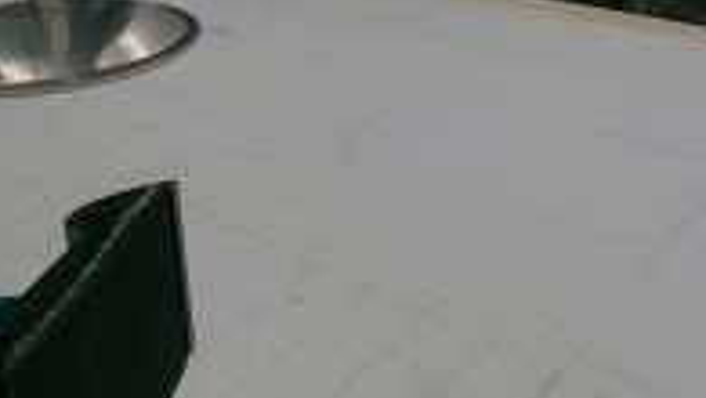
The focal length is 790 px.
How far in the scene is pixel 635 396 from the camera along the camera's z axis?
18.2cm

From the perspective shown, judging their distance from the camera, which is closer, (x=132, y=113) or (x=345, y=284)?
(x=345, y=284)

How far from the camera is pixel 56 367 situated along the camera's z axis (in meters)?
0.07

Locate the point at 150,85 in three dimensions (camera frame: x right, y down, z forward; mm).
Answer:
(-93, -53, 371)

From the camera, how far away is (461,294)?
0.22 meters

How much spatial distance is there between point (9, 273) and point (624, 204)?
194 millimetres

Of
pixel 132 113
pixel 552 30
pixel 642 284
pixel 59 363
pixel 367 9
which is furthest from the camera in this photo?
pixel 367 9

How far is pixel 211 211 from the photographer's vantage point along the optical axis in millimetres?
266

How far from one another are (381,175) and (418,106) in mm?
64

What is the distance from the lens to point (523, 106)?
1.085ft

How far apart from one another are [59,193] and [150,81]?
0.11 metres

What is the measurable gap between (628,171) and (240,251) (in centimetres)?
13.9

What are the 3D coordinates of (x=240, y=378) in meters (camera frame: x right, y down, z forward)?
(-0.027, 0.044, 0.195)

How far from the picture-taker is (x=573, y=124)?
0.31m

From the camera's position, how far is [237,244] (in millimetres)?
247

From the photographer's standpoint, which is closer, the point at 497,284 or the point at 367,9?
the point at 497,284

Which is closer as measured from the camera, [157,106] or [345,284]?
[345,284]

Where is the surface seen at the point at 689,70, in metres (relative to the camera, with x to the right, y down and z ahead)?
(0.159, -0.061, 0.359)

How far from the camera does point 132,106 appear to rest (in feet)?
1.14

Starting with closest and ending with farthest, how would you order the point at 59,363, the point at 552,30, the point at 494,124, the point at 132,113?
1. the point at 59,363
2. the point at 494,124
3. the point at 132,113
4. the point at 552,30

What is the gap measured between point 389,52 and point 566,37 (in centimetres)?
9.5

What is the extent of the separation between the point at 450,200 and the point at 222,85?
14.8 centimetres

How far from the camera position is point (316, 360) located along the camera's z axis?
199 millimetres
